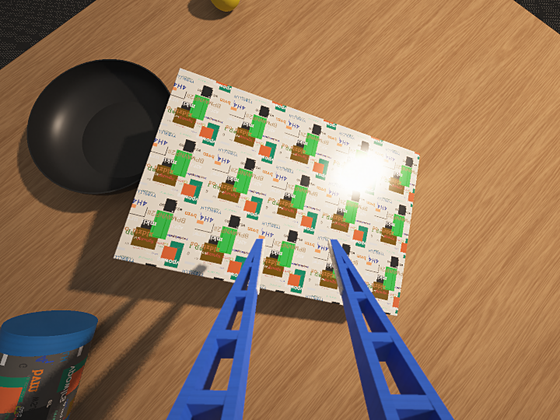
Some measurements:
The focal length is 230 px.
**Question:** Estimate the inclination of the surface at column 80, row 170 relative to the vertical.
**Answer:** about 58 degrees

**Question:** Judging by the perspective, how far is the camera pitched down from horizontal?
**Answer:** about 81 degrees

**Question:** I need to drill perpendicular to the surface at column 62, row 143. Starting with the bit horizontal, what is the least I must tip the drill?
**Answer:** about 53 degrees

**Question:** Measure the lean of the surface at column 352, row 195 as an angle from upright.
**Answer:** about 79 degrees

